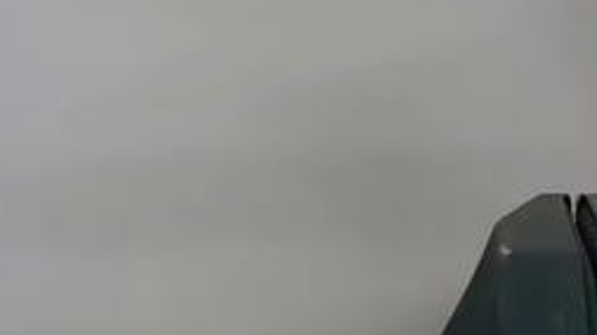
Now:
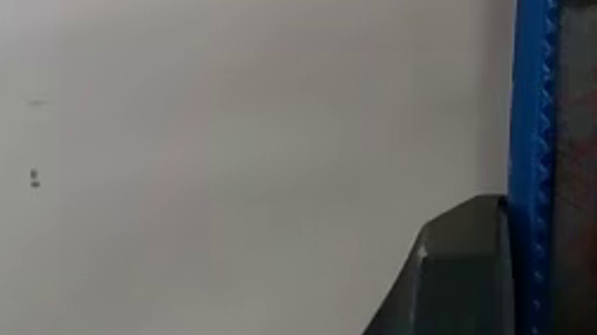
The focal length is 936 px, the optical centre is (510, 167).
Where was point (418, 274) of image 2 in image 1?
on the gripper
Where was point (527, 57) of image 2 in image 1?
moved
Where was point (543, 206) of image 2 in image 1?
moved
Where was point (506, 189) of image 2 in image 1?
moved
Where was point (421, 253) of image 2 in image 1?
on the gripper
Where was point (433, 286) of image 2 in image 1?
on the gripper
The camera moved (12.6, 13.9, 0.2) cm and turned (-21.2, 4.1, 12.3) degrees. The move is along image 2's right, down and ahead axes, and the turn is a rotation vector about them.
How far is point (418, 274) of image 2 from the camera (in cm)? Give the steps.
Match in image 1: it moves with the camera, so can't triangulate
Estimated depth ≈ 7.5 cm
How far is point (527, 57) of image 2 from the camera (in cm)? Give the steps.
Match in image 1: it moved, so can't triangulate
Estimated depth ≈ 9.8 cm
